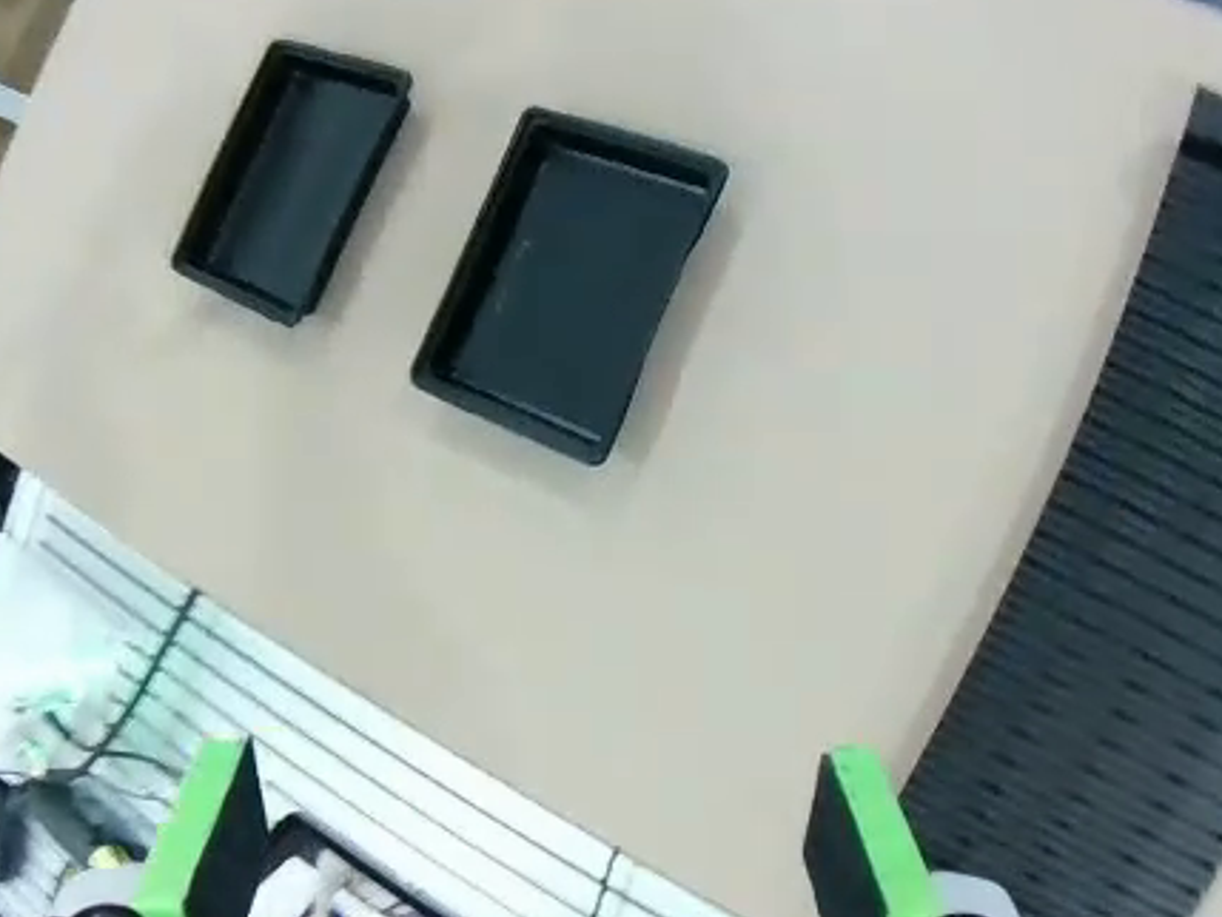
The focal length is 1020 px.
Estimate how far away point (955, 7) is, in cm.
52.3
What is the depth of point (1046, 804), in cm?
45.3
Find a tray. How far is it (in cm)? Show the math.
Pixel: (593, 215)
Edges: (472, 234), (661, 315)
Span in pixels = sqrt((661 - 472)^2 + (315 - 234)^2) = 206 px
Real span ≈ 12.6 cm
Distance from the camera = focal length * real span / span in pixels = 1020 * 12.6 / 206 = 62.4 cm
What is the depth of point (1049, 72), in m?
0.498
